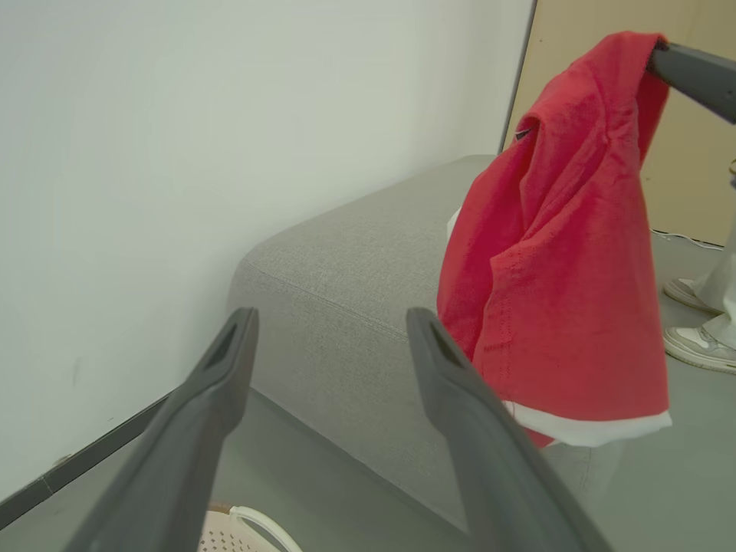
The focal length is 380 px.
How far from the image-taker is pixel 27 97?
0.36 metres

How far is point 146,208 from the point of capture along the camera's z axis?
20.47 inches

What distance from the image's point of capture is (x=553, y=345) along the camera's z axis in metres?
0.26

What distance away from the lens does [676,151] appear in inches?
62.13

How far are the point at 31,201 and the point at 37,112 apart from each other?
0.10 metres

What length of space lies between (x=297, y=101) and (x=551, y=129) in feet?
1.81

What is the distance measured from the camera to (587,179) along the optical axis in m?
0.25

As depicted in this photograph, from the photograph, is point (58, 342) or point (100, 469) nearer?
point (58, 342)

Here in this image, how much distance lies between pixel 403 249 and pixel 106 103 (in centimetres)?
42.6

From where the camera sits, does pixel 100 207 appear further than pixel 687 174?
No

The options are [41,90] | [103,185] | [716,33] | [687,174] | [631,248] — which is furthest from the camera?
[687,174]

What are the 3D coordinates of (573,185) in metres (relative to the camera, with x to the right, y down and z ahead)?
(0.130, -0.058, 0.247)

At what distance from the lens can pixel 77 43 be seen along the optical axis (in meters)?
0.39

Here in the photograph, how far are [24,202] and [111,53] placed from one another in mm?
203

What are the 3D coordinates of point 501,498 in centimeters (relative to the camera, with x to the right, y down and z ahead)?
(2.2, 3.7, 6.1)

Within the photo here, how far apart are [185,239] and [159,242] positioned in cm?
4.7

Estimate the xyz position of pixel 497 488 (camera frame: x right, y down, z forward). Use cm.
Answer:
(2.2, 3.6, 6.2)

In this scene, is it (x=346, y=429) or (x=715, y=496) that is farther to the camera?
(x=715, y=496)

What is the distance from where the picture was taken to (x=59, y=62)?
1.240 ft

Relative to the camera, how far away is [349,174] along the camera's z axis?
0.90 metres

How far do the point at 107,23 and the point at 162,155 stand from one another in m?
0.16

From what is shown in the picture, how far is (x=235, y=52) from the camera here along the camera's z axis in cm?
54.6

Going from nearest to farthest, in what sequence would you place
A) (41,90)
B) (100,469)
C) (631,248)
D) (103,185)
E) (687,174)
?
1. (631,248)
2. (41,90)
3. (103,185)
4. (100,469)
5. (687,174)
